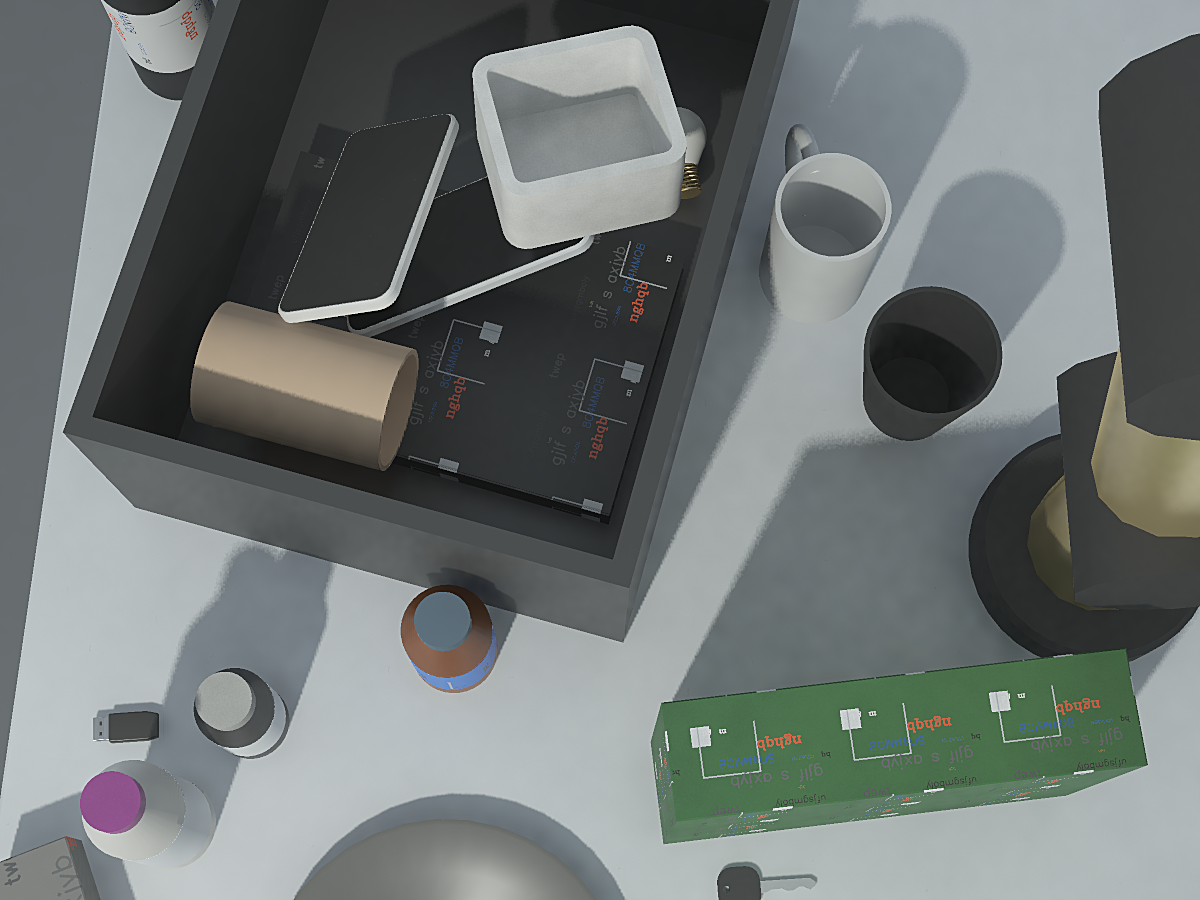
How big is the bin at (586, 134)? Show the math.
Actual size ≈ 10.8 cm
Opposite edges: (483, 157), (677, 114)
Size in pixels = √((677 − 483)² + (157 − 114)²) = 199 px
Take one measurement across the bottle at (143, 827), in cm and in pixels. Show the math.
Actual size ≈ 4.9 cm
Opposite edges: (135, 861), (159, 767)
Size in pixels = √((159 − 135)² + (861 − 767)²) = 97 px
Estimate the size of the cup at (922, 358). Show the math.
Actual size ≈ 8.5 cm
Opposite edges: (863, 398), (988, 315)
Size in pixels = √((988 − 863)² + (398 − 315)²) = 150 px
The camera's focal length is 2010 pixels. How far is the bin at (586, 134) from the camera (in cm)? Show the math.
Distance from the camera = focal length × actual size ÷ size in pixels = 2010 × 10.8 ÷ 199 = 109.1 cm
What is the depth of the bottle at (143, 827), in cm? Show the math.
Distance from the camera = focal length × actual size ÷ size in pixels = 2010 × 4.9 ÷ 97 = 101.5 cm
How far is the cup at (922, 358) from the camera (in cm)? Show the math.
Distance from the camera = focal length × actual size ÷ size in pixels = 2010 × 8.5 ÷ 150 = 113.9 cm
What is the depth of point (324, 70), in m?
1.257
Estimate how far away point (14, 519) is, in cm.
187.5
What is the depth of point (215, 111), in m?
1.095
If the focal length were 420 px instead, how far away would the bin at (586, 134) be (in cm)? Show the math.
Distance from the camera = focal length × actual size ÷ size in pixels = 420 × 10.8 ÷ 199 = 22.8 cm
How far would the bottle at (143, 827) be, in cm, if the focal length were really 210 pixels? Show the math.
Distance from the camera = focal length × actual size ÷ size in pixels = 210 × 4.9 ÷ 97 = 10.6 cm
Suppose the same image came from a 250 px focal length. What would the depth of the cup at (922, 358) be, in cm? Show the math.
Distance from the camera = focal length × actual size ÷ size in pixels = 250 × 8.5 ÷ 150 = 14.2 cm
